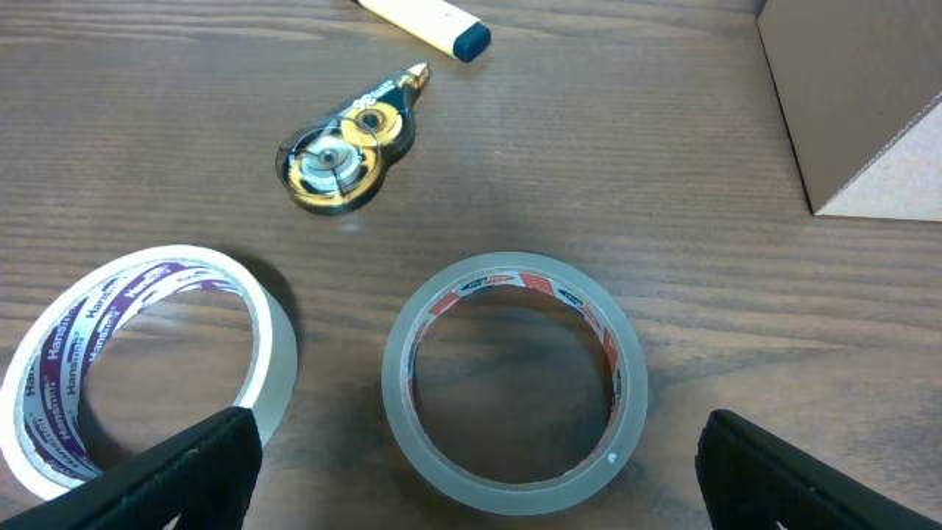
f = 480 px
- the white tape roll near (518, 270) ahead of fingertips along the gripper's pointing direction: 9.7 centimeters
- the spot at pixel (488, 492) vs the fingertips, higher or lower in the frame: Lower
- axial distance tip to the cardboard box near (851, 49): 13.5 centimeters
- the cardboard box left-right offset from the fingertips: Right: 15.0 centimeters
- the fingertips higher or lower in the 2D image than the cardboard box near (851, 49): Lower
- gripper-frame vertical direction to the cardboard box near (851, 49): Up
